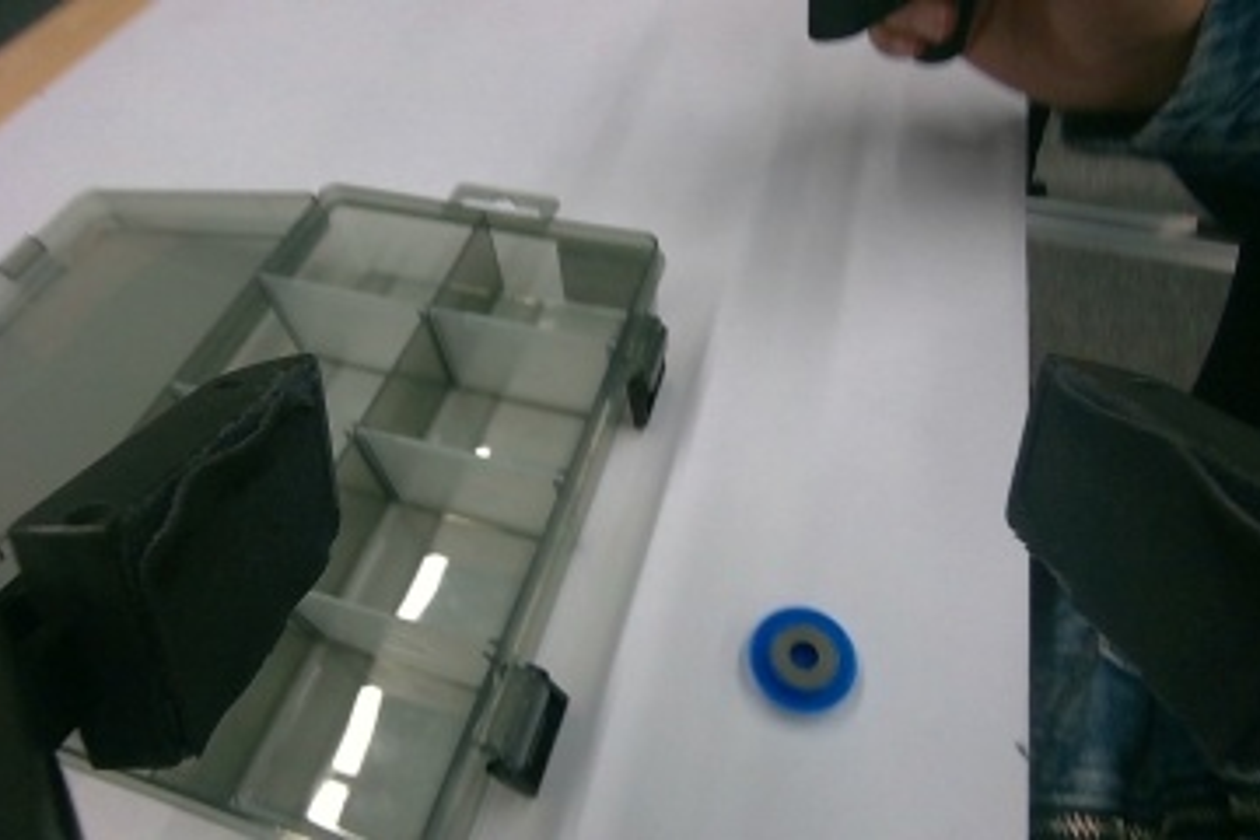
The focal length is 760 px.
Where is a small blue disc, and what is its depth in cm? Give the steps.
Pixel: (799, 656)
Edge pixels: (750, 659), (855, 659)
Apparent span = 855 - 750 = 105 px
Physical span ≈ 2.8 cm
Distance from the camera = focal length * physical span / apparent span = 760 * 2.8 / 105 = 20.3 cm
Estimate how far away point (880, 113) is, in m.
0.37
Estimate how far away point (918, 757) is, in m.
0.20
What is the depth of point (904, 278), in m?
0.30
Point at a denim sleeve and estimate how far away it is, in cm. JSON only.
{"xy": [1258, 124], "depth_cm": 28.3}
